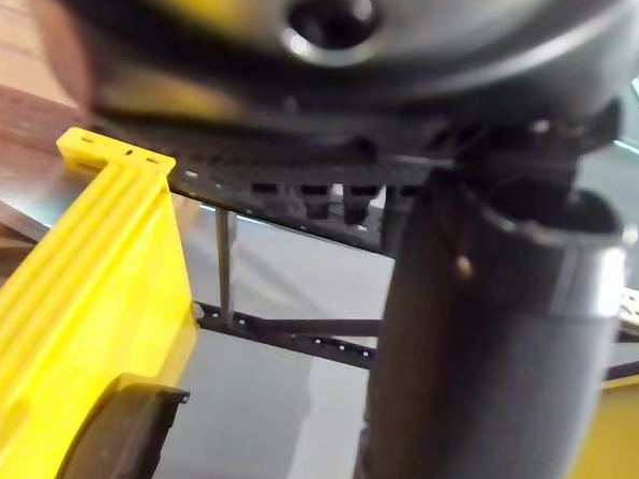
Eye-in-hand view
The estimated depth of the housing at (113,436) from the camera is 29.7 centimetres.
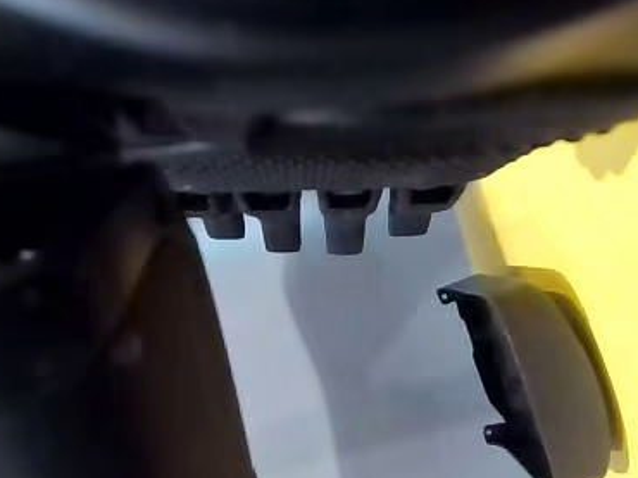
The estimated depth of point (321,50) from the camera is 5.7 centimetres.
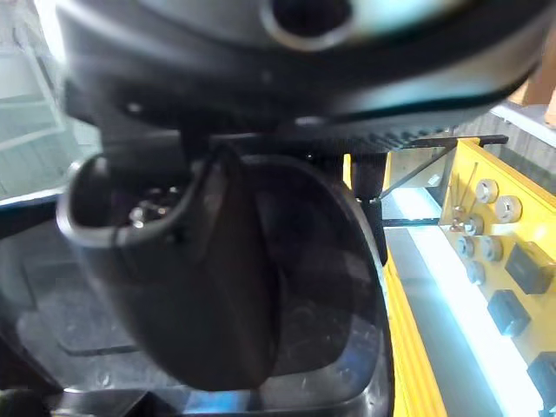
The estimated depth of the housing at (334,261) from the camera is 9.1 centimetres.
